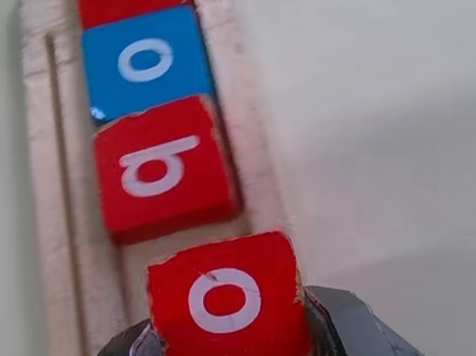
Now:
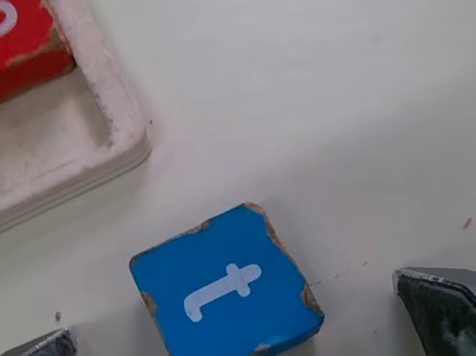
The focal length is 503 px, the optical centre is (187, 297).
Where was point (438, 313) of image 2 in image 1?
on the gripper
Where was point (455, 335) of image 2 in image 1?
on the gripper
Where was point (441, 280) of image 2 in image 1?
on the gripper
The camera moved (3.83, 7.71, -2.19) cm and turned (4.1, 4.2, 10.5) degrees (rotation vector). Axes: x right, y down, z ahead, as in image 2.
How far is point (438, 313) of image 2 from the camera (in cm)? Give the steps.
Match in image 1: it moves with the camera, so can't triangulate
Estimated depth ≈ 8.4 cm
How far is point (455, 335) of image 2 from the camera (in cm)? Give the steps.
Match in image 1: it moves with the camera, so can't triangulate
Estimated depth ≈ 7.9 cm
